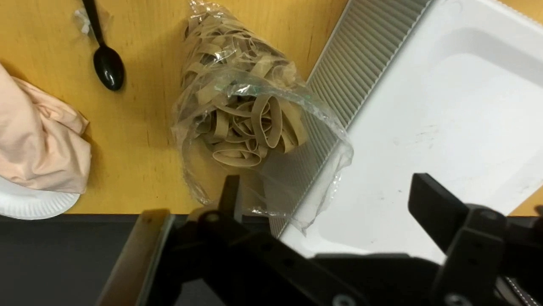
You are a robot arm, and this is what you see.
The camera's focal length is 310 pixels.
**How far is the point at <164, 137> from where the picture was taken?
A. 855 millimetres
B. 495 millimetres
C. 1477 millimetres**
B. 495 millimetres

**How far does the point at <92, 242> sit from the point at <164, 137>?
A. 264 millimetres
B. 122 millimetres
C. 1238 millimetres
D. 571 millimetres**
A. 264 millimetres

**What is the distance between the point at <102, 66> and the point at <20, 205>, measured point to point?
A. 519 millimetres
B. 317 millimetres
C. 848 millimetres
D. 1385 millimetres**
B. 317 millimetres

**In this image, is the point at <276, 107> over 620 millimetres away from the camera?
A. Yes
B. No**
B. No

